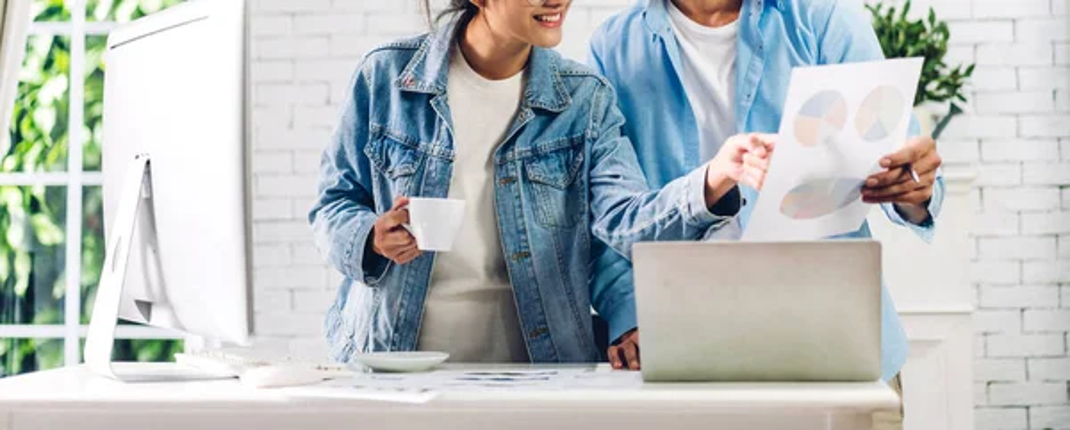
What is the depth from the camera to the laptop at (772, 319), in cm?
127.4
